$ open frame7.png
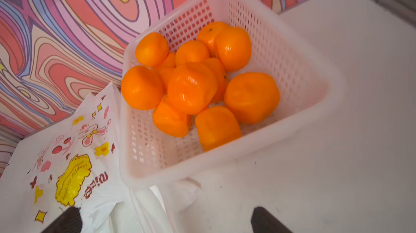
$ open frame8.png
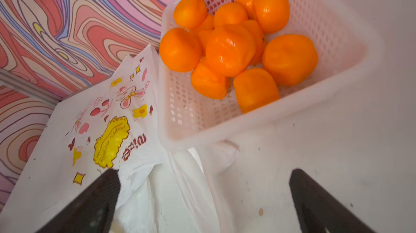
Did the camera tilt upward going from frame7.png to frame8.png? no
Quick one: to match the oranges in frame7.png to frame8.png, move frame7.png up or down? up
